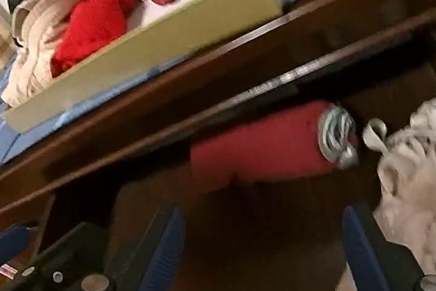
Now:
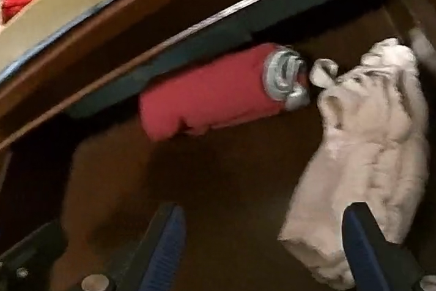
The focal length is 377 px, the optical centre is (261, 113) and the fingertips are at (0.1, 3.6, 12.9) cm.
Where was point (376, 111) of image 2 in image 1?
[430, 180]
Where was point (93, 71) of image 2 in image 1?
[146, 128]
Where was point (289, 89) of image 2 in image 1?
[341, 150]
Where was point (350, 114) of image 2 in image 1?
[405, 182]
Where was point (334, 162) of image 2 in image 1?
[391, 229]
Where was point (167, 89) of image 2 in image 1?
[217, 141]
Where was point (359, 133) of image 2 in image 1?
[414, 201]
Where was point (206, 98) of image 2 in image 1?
[258, 154]
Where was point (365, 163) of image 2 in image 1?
[420, 230]
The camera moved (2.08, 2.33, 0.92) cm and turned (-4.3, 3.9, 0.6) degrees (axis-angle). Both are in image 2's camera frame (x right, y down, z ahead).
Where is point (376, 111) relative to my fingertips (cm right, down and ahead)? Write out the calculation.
Match in image 1: (430, 180)
Lens distortion: too large to triangulate
Depth ≈ 19.5 cm
Right of the camera ≈ 6.2 cm
Down from the camera ≈ -0.1 cm
From the fingertips = (right, down, depth) − fingertips = (6.2, -0.1, 19.5) − (0.1, 3.6, 12.9) = (6.1, -3.7, 6.6) cm
Between the fingers? no
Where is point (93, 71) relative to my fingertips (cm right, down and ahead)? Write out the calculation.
Match in image 1: (146, 128)
Lens distortion: too large to triangulate
Depth ≈ 26.1 cm
Right of the camera ≈ -12.6 cm
Down from the camera ≈ -3.1 cm
From the fingertips = (right, down, depth) − fingertips = (-12.6, -3.1, 26.1) − (0.1, 3.6, 12.9) = (-12.7, -6.7, 13.2) cm
Between the fingers? no
